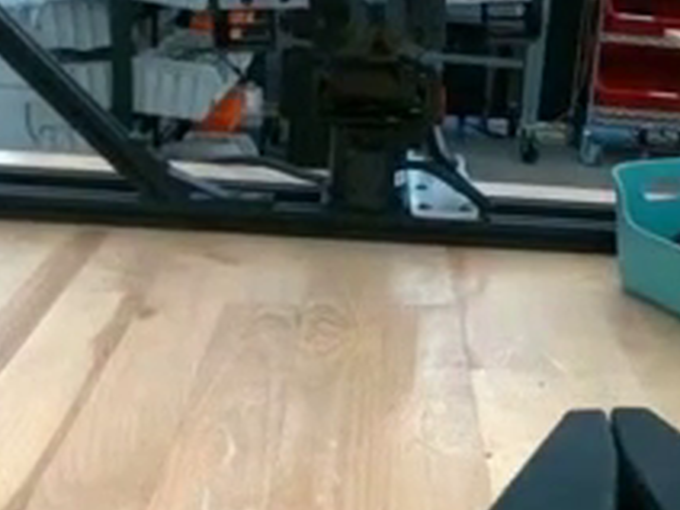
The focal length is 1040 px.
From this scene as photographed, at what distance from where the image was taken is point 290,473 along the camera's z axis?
0.441 m

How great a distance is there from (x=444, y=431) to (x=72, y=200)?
1.207 feet

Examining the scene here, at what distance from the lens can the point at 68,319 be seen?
58.7cm

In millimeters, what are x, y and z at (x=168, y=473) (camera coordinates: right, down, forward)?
(-69, 90, 439)

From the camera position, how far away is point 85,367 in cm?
53.2

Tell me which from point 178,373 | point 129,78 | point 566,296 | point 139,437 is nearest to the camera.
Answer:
point 139,437

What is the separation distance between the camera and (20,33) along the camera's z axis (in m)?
0.713

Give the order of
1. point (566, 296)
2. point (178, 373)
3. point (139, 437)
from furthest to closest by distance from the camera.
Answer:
point (566, 296), point (178, 373), point (139, 437)

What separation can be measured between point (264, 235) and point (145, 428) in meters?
0.275

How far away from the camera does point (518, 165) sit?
165.01 inches

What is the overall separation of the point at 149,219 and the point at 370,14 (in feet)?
0.876

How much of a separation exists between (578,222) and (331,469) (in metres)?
0.371

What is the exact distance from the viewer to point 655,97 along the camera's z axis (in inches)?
172.44

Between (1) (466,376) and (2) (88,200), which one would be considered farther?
(2) (88,200)

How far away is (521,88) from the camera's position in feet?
14.854

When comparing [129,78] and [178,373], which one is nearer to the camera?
[178,373]

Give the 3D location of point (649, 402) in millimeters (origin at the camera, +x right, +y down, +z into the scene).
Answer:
(158, 75, 511)

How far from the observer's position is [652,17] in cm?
423.0

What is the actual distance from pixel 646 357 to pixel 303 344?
7.48 inches

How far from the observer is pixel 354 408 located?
49.6 centimetres

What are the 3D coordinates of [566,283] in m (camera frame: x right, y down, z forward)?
(0.150, 0.019, 0.669)

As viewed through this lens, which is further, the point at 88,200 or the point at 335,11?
the point at 88,200

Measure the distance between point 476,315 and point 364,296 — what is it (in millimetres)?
70
